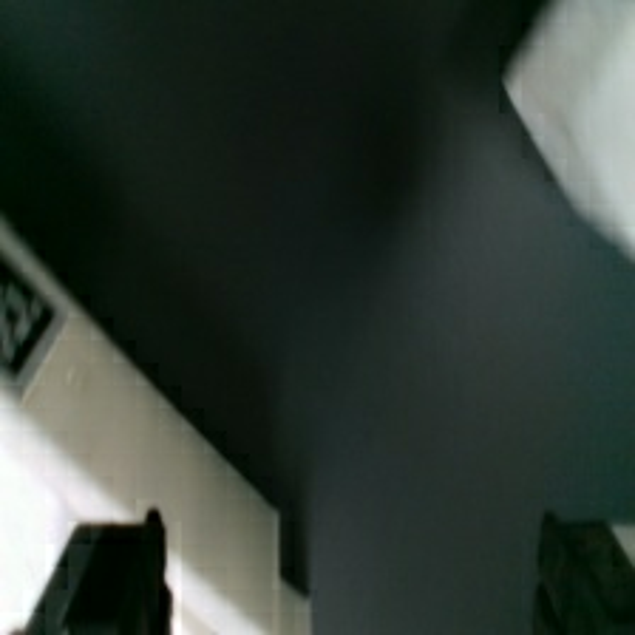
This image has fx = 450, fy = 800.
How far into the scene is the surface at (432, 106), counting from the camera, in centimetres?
The depth is 12.0 cm.
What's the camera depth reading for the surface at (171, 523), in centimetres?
Roughly 12.2 cm.
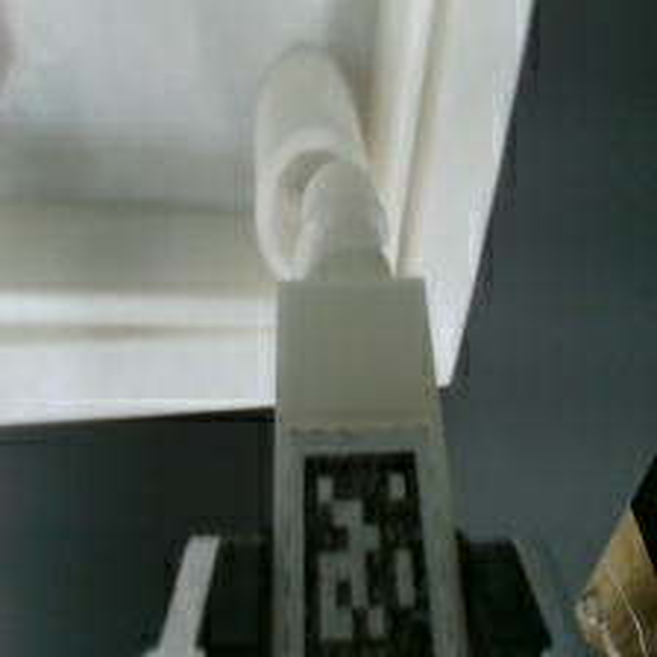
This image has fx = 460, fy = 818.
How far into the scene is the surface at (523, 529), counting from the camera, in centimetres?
The depth is 27.2 cm.
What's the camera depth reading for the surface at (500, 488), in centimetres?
Roughly 25.2 cm.
